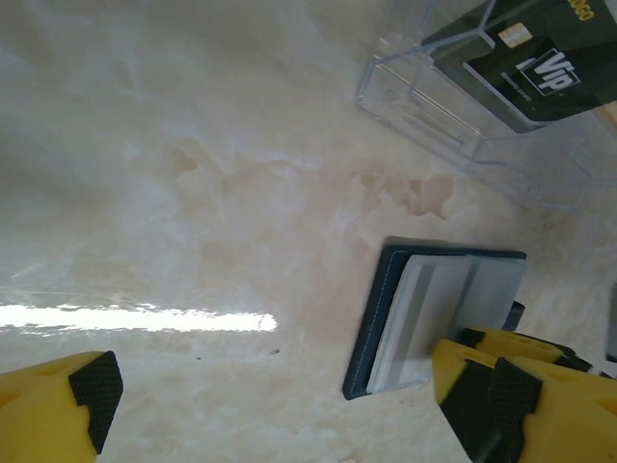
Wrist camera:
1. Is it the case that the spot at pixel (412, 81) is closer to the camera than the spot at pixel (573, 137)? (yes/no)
Yes.
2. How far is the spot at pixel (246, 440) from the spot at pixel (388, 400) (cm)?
It's about 11.2 cm.
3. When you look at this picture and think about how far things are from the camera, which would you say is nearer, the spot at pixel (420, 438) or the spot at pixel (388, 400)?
The spot at pixel (388, 400) is the nearer one.
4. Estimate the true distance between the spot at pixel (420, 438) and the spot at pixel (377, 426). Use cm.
They're about 6.8 cm apart.
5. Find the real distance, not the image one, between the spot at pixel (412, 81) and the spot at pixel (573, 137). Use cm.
roughly 18.8 cm
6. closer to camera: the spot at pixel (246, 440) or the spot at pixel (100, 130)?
It looks like the spot at pixel (100, 130) is nearer.
